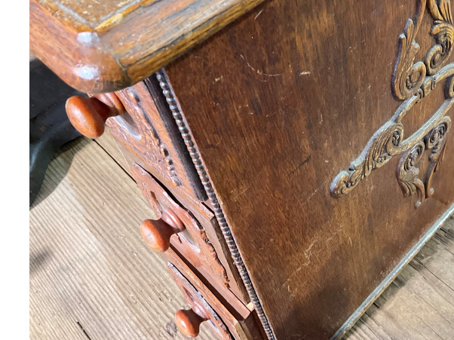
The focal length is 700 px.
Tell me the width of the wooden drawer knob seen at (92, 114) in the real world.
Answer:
Just about 3.1 cm.
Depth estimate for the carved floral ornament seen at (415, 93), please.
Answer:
Its depth is about 66.5 cm.
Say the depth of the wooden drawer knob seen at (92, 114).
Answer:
Maybe 53.0 cm.
